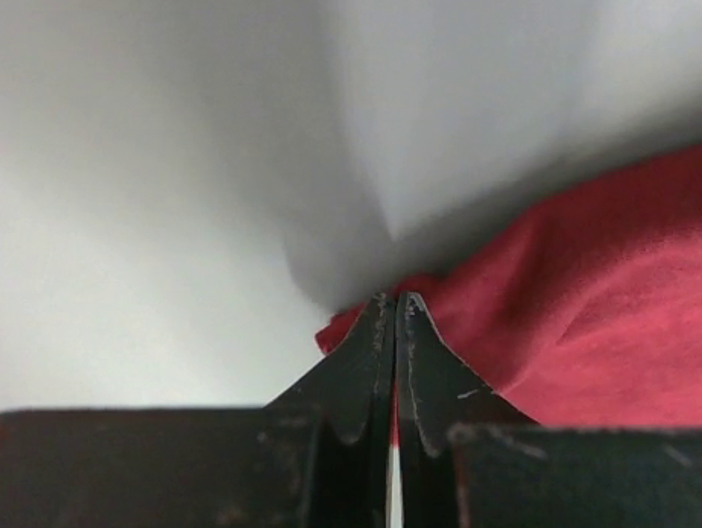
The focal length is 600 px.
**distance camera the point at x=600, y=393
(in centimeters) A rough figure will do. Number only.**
19

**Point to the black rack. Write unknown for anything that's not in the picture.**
unknown

